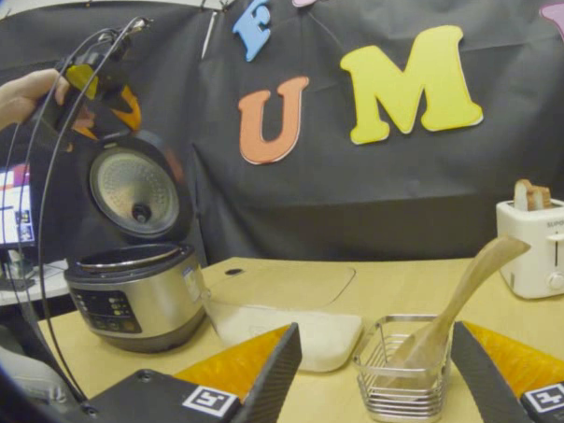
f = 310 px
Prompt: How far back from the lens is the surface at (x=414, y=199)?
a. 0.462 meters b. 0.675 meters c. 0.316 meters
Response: b

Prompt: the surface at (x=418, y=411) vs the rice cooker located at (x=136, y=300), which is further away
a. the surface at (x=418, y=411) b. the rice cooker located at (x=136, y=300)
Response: b

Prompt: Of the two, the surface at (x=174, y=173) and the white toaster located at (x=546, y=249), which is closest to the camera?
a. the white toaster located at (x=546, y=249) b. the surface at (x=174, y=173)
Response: a

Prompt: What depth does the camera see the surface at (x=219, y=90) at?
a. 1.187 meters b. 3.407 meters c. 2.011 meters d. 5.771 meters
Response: a

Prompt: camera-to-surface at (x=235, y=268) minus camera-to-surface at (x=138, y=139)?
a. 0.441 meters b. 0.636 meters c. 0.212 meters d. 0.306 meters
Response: a

